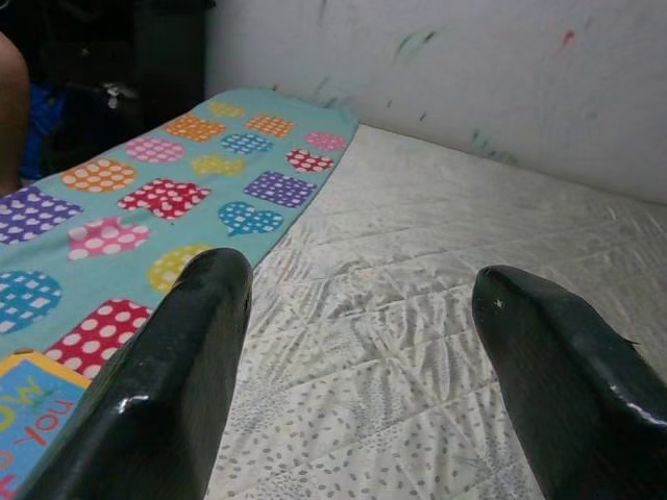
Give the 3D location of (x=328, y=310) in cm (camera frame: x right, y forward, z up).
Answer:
(-1.5, 64.8, -9.3)

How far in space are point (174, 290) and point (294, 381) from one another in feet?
1.58

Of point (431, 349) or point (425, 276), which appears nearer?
point (431, 349)

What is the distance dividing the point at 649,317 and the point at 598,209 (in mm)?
476

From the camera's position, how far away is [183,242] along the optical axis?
0.72 meters

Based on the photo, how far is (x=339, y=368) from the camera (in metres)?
0.56

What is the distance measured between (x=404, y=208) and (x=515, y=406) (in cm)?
89.7

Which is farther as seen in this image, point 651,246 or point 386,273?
point 651,246

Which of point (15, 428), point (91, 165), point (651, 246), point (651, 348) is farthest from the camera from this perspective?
point (651, 246)

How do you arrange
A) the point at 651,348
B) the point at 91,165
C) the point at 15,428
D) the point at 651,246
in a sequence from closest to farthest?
the point at 15,428 < the point at 651,348 < the point at 91,165 < the point at 651,246

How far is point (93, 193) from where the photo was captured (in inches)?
30.65

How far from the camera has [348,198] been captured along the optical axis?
95.7 cm

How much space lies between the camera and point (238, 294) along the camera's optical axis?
89 millimetres

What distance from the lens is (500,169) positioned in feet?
4.27

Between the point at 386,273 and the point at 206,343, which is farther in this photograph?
the point at 386,273

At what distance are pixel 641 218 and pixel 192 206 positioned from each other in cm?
120.7

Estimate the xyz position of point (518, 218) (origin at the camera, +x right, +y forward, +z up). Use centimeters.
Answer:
(44.6, 104.1, 8.1)

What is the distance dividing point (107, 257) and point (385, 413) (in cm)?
47.6

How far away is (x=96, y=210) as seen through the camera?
73.8cm

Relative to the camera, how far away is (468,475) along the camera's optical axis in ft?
1.54

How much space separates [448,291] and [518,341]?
683mm

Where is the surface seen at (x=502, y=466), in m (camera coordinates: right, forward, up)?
(0.191, 0.487, -0.250)

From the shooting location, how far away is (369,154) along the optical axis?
1192mm
